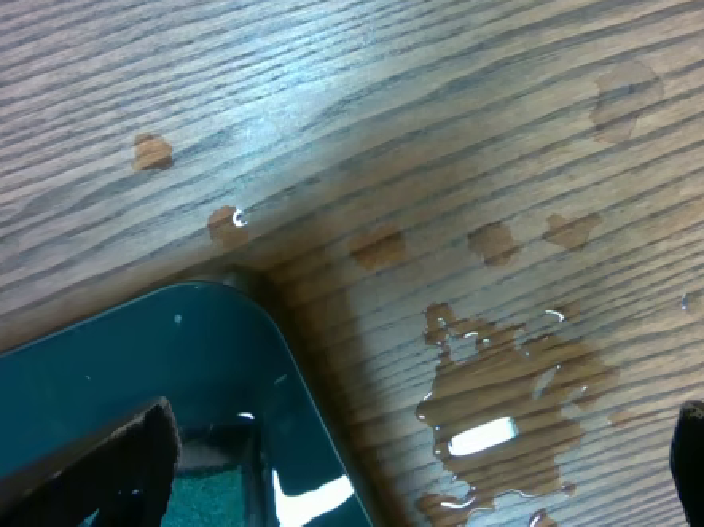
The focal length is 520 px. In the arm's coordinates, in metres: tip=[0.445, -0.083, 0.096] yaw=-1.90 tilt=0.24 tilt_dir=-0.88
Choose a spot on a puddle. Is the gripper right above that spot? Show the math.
Puddle: at (496, 400)
Spot straight below the gripper: (389, 274)
Offset right in the image ≈ 0.042 m
Offset up in the image ≈ -0.053 m
Image right, in the arm's axes = (cos(yaw), sin(yaw)) = (cos(-1.90), sin(-1.90)) = (-0.323, -0.946)
Image up, in the arm's axes = (-sin(yaw), cos(yaw)) = (0.946, -0.323)
Move = offset right × image right + offset up × image up = 0.042 × (-0.323, -0.946) + (-0.053) × (0.946, -0.323) = (-0.064, -0.023) m
Goal = tip + move = (0.445, -0.083) + (-0.064, -0.023) = (0.381, -0.106) m
Length of the move = √((-0.064)² + (-0.023)²) = 0.068 m
Lined up (within 0.02 m)? 0.068 ≥ 0.02, so no
